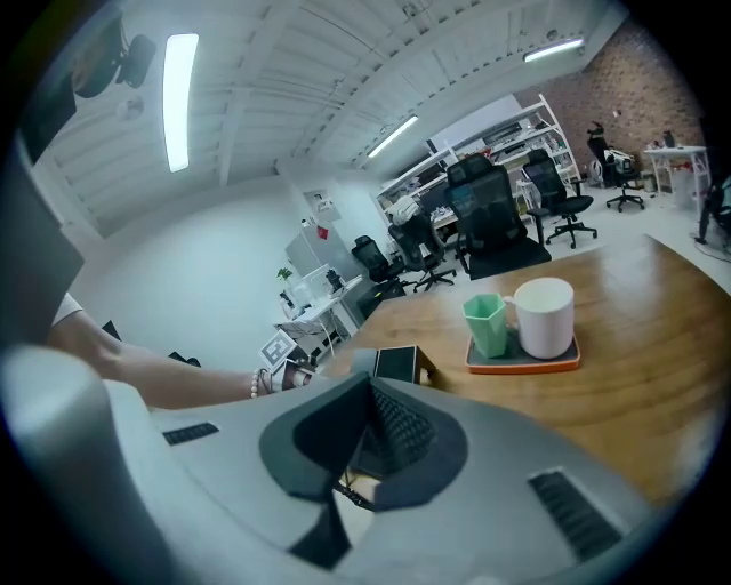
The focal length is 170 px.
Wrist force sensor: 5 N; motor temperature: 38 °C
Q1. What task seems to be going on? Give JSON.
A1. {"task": "handling cups and a small tray on a wooden table"}

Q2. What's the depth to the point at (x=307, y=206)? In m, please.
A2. The camera is 2.27 metres from the point at (x=307, y=206).

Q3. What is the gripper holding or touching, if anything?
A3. The gripper doesn't appear to be holding anything.

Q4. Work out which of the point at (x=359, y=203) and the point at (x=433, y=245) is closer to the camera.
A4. Pretty sure it's the point at (x=433, y=245).

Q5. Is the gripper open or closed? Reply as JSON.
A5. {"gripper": "open"}

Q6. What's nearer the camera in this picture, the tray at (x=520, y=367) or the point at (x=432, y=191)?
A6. The tray at (x=520, y=367), it seems.

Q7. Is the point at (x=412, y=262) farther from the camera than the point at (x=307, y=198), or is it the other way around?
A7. Probably the point at (x=307, y=198).

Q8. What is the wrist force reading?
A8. 5 N

